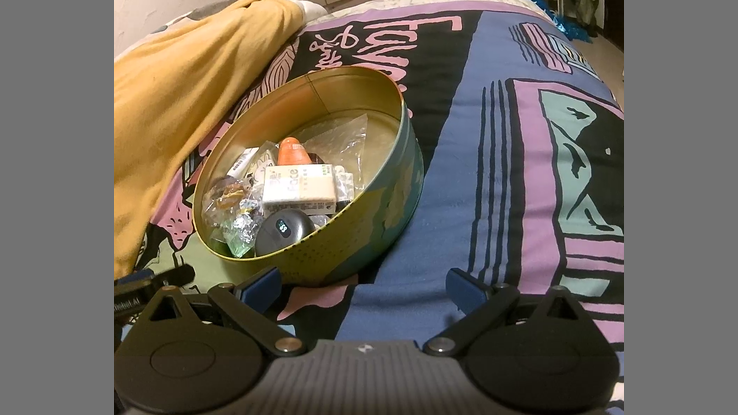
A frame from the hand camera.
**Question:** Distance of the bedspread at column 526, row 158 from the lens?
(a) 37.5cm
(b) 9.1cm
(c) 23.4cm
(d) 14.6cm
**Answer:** c

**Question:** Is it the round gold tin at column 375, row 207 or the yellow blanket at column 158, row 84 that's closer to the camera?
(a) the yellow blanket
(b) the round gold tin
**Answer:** b

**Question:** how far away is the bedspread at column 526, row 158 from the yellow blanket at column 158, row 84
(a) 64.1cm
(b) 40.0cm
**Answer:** a

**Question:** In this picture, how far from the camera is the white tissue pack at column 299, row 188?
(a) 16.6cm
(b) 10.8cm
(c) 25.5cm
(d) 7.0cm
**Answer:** c

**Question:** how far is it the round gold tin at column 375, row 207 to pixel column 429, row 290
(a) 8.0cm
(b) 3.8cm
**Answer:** a

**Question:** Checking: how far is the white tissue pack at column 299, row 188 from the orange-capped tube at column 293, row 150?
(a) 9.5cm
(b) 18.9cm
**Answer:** a

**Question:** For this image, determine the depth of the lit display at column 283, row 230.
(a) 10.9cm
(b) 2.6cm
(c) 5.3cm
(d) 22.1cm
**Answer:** d

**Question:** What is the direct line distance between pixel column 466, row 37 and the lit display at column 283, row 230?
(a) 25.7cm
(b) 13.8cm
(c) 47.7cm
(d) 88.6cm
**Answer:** c

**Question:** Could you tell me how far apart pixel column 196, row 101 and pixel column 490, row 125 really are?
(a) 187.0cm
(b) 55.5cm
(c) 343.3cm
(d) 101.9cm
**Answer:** b

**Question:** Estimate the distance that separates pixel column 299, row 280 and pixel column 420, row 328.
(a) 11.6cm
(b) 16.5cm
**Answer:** a

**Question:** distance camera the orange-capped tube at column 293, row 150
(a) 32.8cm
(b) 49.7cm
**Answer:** a

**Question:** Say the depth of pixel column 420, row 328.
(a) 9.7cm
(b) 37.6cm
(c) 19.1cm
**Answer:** c

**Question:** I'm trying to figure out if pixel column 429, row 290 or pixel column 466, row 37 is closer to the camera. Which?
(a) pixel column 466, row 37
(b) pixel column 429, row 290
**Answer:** b

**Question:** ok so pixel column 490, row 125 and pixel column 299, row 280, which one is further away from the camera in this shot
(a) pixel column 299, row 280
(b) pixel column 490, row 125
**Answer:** b

